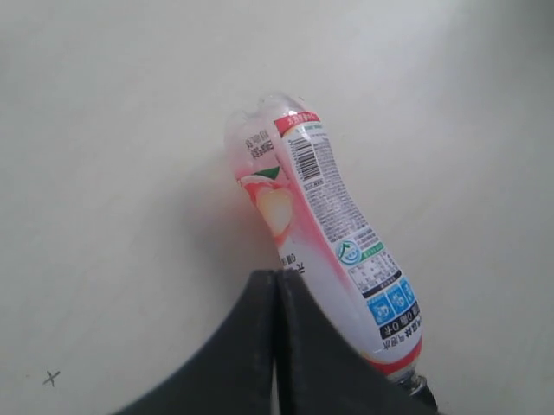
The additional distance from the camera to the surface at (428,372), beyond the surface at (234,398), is 228 mm.
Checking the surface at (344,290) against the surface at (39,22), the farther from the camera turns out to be the surface at (39,22).
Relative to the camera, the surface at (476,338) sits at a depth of 303 mm.
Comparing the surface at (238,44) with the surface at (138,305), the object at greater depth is the surface at (238,44).
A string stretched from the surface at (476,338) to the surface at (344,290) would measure 138 mm.
